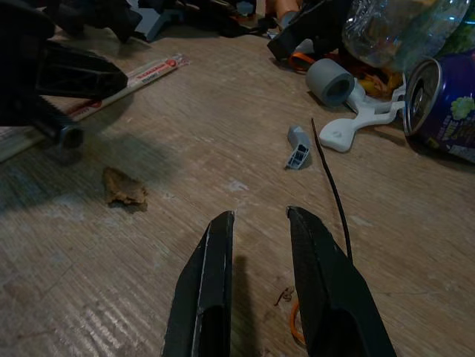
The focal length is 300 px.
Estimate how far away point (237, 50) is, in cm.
29.6
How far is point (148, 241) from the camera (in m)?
0.130
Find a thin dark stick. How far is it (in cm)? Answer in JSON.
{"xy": [317, 143], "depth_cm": 19.3}
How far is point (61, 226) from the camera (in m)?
0.132
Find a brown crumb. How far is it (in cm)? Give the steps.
Position in the image: (126, 190)
Edge pixels: (104, 184), (146, 192)
Span in pixels = sqrt((146 - 104)**2 + (192 - 184)**2) = 43 px
Actual span ~ 2.0 cm
Depth = focal length * actual span / span in pixels = 300 * 2.0 / 43 = 14.0 cm
